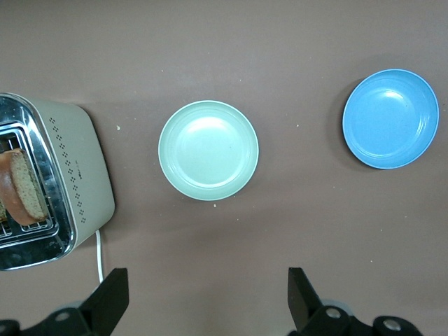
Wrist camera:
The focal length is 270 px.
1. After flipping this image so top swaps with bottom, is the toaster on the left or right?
left
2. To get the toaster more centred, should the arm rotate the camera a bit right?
no
